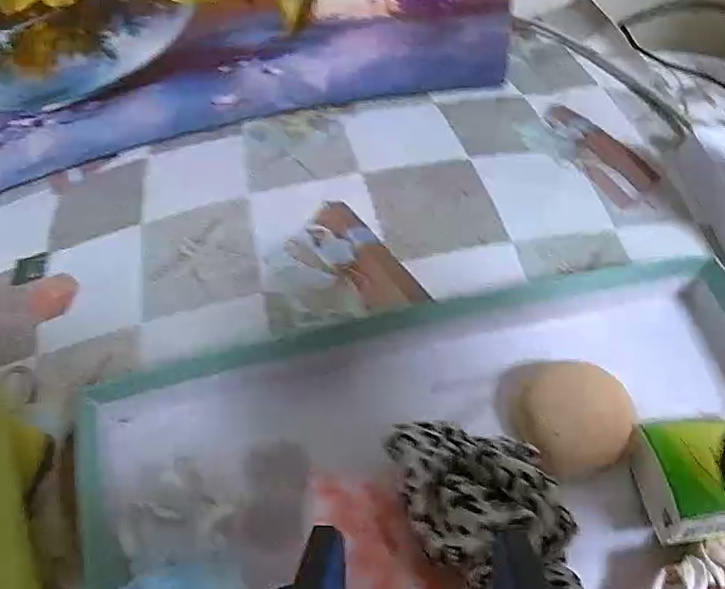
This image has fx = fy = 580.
Input: Tell me how far it is between the surface at <637, 345> and the surface at <350, 430>. Roughly is fine.
Output: approximately 0.14 m
Input: At what distance from the camera does the surface at <367, 484> appear? Roughly is fine.
Output: approximately 0.18 m
Input: From this vantage point, how far off is the surface at <480, 460>? Roughly is fine.
Output: approximately 0.18 m
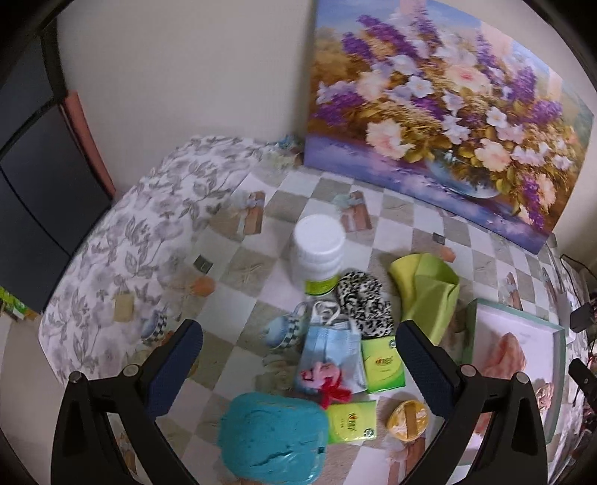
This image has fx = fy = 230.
Input: Tell me how far it is between the surface at <387, 168> and the surface at <231, 99>. Roughly is fine.
Output: approximately 0.41 m
Input: At what distance from the camera does the surface at <231, 99> appear? Roughly is fine.
Output: approximately 0.45 m
Input: From this vantage point, how far off is the surface at <458, 176>? Roughly is fine.
Output: approximately 0.32 m
